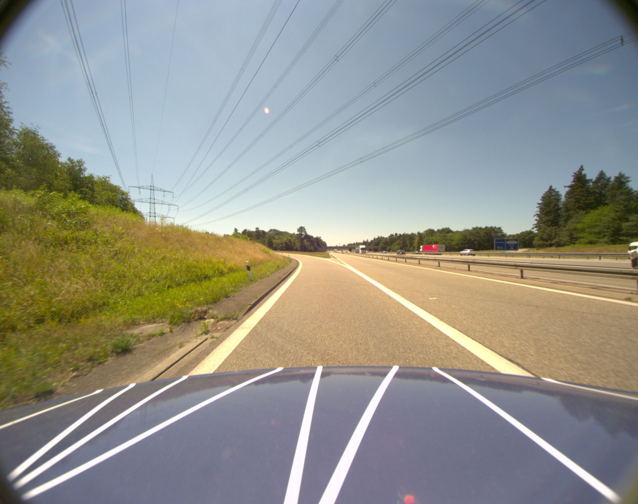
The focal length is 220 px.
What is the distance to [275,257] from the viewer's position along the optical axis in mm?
33339

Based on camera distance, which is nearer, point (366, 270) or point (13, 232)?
point (13, 232)

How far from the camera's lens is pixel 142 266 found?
8.31 m

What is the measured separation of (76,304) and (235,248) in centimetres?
1599

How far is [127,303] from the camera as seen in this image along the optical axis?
5531mm

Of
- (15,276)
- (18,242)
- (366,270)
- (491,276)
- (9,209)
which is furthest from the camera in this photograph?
(366,270)

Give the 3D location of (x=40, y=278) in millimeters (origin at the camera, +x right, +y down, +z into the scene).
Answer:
(-6131, 525, 4916)

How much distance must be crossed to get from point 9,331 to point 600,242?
121 metres

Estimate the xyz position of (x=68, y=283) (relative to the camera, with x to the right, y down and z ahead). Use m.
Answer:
(-6.40, 0.73, 5.69)

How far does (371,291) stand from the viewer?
30.5ft

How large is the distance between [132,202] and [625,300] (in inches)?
2445

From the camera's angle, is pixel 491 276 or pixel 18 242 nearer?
pixel 18 242

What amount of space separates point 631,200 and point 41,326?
114 m

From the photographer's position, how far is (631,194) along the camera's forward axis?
213 ft

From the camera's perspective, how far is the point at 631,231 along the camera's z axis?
6232 cm

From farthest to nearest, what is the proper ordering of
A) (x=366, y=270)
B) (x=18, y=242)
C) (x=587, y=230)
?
(x=587, y=230)
(x=366, y=270)
(x=18, y=242)

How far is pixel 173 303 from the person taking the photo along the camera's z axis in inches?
237

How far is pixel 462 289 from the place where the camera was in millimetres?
9334

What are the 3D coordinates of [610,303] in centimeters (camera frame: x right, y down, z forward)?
(847, 144, 654)

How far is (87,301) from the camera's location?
498 centimetres

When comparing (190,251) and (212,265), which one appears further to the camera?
(190,251)

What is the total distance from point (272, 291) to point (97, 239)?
7.38 m

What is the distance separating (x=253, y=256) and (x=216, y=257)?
542cm
